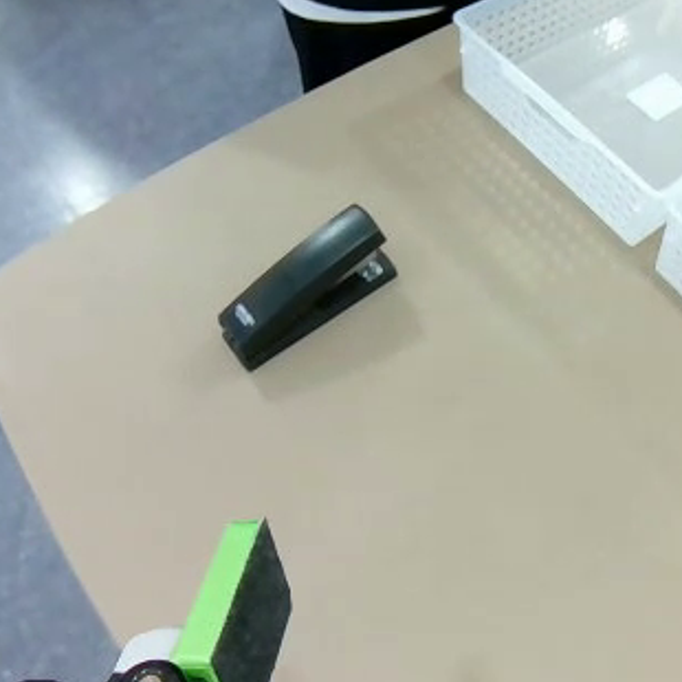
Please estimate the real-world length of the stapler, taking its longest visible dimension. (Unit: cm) 11.5
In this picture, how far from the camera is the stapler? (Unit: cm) 47.5
